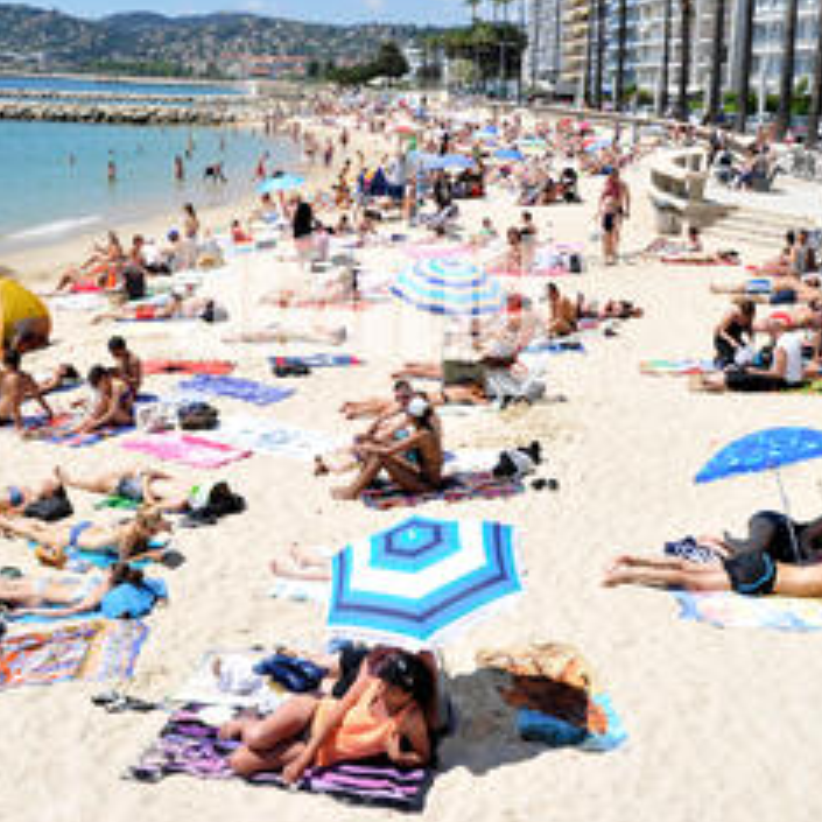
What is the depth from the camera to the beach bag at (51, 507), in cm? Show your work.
Opposite edges: (24, 516), (71, 500)
True size across the view: about 40.0 cm
Size in pixels = sqrt((71 - 24)^2 + (516 - 500)^2) = 50 px
Focal length: about 1050 px
Depth = focal length * true size / size in pixels = 1050 * 40.0 / 50 = 840.0 cm
